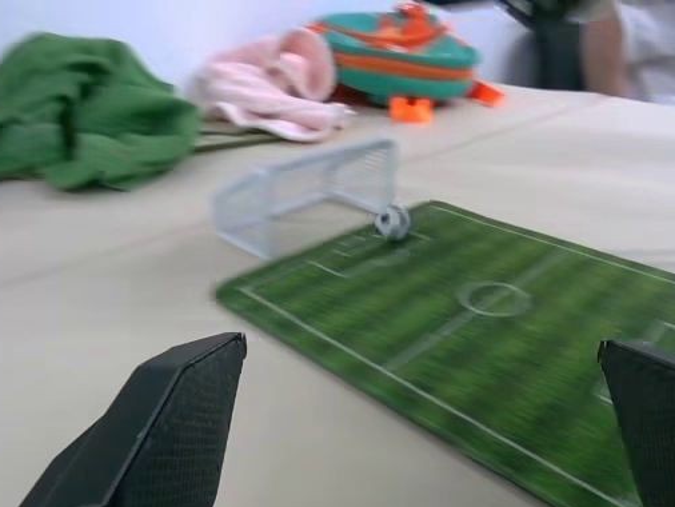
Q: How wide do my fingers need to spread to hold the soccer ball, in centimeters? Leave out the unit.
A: 2.4
